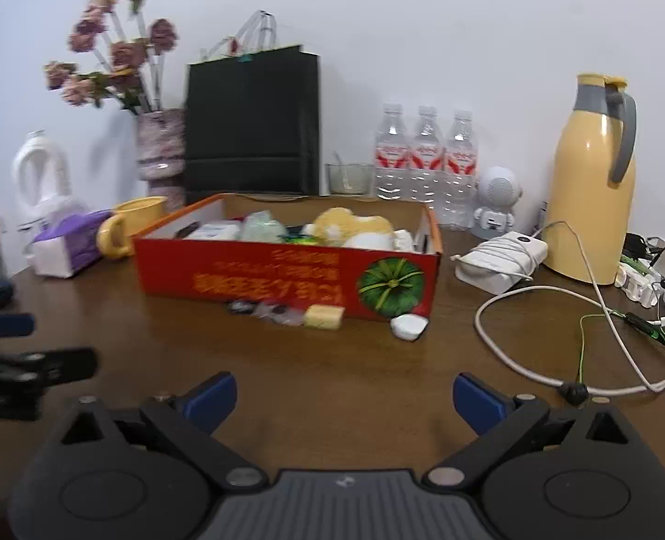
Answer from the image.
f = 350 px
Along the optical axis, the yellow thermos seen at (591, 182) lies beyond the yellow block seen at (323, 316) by 6 centimeters.
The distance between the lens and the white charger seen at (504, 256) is 39 centimeters.
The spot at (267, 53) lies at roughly 51 centimeters from the camera.
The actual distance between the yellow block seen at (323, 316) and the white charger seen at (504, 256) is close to 24 centimeters.
